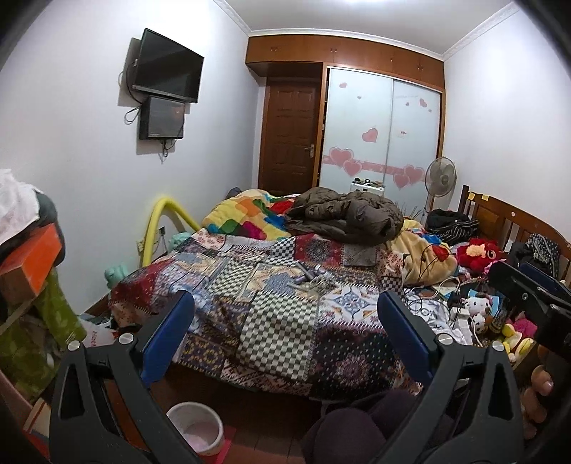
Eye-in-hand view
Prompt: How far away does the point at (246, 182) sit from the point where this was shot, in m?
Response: I'd say 3.136 meters.

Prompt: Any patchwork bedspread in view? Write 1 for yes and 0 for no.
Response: 1

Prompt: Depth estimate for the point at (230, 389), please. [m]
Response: I'd say 0.715 meters.

